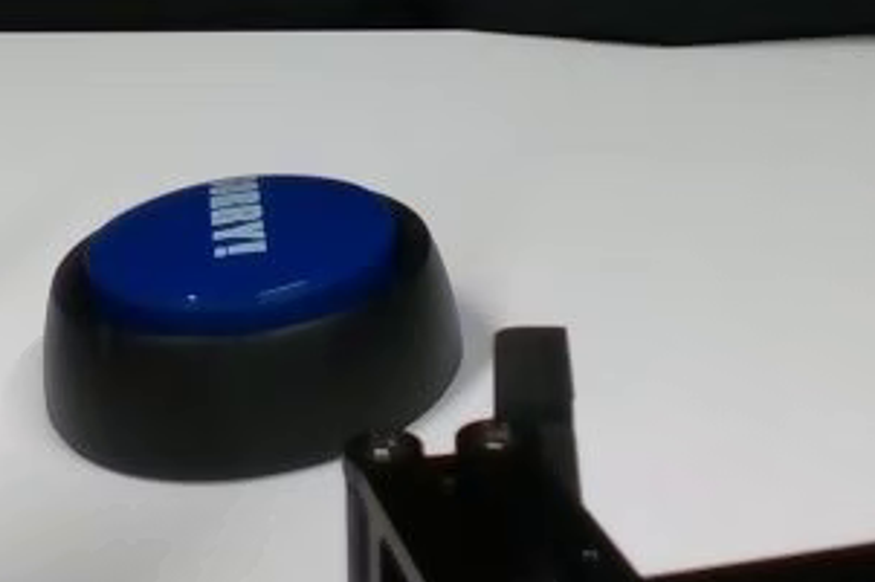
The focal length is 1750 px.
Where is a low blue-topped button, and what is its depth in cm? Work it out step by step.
Position in the image: (224, 256)
Edge pixels: (87, 277), (394, 233)
Span in pixels = √((394 − 87)² + (277 − 233)²) = 310 px
Real span ≈ 6.3 cm
Distance from the camera = focal length × real span / span in pixels = 1750 × 6.3 / 310 = 35.6 cm
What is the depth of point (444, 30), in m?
0.615
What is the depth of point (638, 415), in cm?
35.2
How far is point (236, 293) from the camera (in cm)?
33.8
